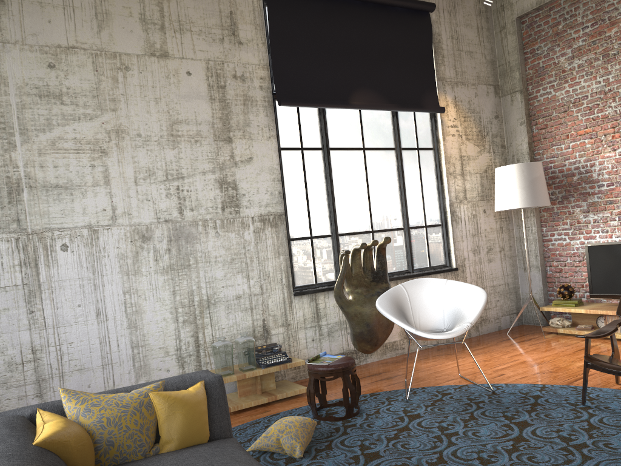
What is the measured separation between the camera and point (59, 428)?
2294mm

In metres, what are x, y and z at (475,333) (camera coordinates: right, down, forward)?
(2.27, 1.14, 7.39)

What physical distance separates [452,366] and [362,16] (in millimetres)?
4296

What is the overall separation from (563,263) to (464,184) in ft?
5.70

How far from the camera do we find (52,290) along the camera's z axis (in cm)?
478

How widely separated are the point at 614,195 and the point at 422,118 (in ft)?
8.43

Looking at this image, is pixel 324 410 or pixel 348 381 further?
pixel 324 410

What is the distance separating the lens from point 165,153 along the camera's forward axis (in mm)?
5339

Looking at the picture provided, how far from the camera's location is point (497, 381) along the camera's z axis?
5133 millimetres

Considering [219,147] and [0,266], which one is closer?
[0,266]

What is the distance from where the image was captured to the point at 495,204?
7.13 m

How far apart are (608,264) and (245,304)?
437cm

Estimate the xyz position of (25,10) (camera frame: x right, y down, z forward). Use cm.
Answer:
(-253, -213, 477)

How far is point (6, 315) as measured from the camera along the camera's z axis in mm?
4594

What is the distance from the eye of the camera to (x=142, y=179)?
5217 mm

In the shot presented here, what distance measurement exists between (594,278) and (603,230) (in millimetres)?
681

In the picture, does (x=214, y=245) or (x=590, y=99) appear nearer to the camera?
(x=214, y=245)

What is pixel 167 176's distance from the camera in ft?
17.5

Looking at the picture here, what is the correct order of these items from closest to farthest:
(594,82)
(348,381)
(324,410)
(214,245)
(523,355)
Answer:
(348,381) < (324,410) < (214,245) < (523,355) < (594,82)

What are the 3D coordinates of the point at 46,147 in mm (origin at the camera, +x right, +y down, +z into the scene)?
(-2355, -922, 4805)

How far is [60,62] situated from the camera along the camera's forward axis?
193 inches

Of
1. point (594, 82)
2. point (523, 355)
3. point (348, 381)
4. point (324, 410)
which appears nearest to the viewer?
point (348, 381)

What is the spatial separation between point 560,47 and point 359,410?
18.2 feet
